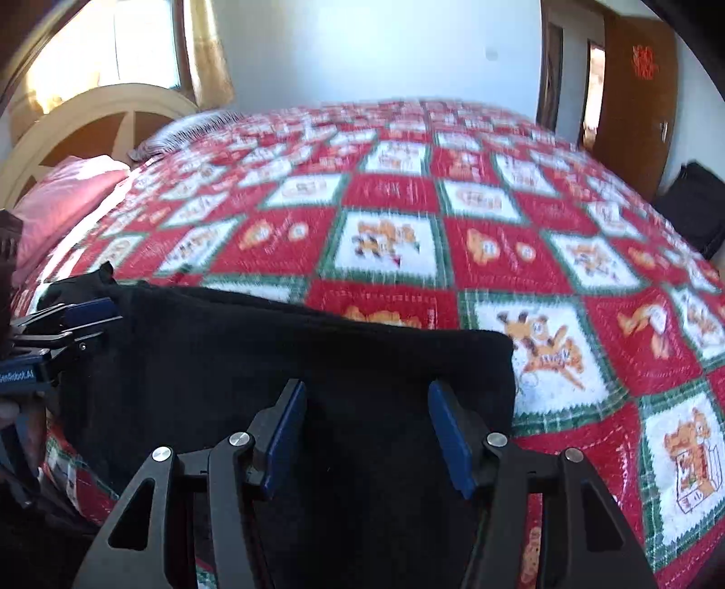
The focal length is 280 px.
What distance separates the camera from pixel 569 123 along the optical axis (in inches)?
94.95

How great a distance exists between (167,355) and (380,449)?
0.12m

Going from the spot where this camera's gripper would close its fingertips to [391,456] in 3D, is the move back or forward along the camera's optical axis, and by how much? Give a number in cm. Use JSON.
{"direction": "back", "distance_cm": 2.8}

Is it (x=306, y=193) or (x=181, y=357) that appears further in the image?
(x=306, y=193)

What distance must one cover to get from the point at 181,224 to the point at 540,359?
1.284 feet

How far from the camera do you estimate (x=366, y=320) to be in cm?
16.1

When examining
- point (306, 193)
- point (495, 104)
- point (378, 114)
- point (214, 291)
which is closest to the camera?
point (214, 291)

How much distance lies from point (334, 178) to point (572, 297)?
0.924 ft

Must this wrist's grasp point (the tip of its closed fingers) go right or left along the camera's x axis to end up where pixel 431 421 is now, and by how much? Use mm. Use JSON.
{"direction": "right", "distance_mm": 26}

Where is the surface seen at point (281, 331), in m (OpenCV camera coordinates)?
(-0.040, 0.009, 0.128)

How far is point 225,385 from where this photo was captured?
11.9 cm

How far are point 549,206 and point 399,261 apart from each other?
22.4 centimetres

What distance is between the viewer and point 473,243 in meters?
0.21

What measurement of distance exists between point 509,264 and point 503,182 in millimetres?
195

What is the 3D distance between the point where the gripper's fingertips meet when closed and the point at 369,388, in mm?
12

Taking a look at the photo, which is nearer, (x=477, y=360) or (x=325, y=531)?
(x=325, y=531)

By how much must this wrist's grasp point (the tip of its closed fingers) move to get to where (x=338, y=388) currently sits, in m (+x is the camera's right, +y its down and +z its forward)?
(-0.013, -0.003, -0.012)

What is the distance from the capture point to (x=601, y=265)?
178 millimetres

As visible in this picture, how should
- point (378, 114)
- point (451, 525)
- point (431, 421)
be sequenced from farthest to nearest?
1. point (378, 114)
2. point (431, 421)
3. point (451, 525)

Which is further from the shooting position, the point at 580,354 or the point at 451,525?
the point at 580,354

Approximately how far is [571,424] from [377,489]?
0.09 metres

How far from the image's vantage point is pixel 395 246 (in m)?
0.21

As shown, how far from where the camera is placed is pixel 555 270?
179 mm

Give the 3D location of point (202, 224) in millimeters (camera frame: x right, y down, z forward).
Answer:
(-190, -101, 273)

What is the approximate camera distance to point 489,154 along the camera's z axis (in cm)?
38.8

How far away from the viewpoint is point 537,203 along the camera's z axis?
266 mm

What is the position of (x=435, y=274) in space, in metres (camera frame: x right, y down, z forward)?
(0.047, -0.025, 0.183)
